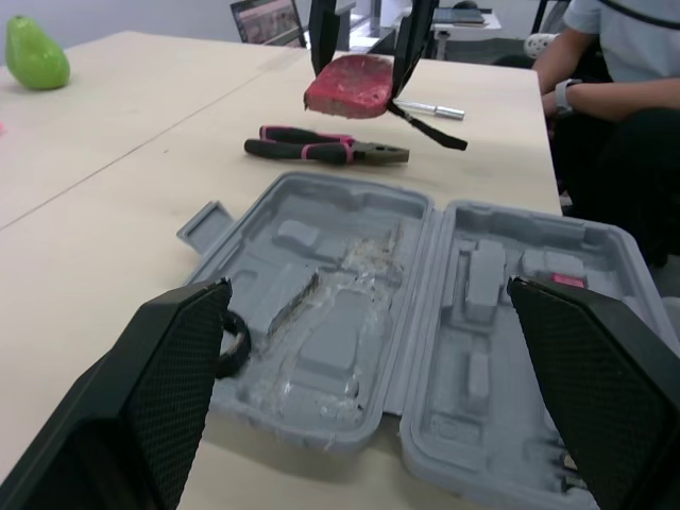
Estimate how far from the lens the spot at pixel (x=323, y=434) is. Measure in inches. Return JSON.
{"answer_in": 6.3}
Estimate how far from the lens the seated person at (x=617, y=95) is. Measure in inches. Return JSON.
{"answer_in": 31.2}
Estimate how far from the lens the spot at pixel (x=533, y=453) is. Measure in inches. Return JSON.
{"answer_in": 6.6}
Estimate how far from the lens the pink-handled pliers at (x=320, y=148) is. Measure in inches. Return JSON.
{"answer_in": 15.1}
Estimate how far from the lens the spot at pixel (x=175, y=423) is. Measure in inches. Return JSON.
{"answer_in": 2.8}
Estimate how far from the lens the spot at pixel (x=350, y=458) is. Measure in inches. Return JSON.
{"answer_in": 6.8}
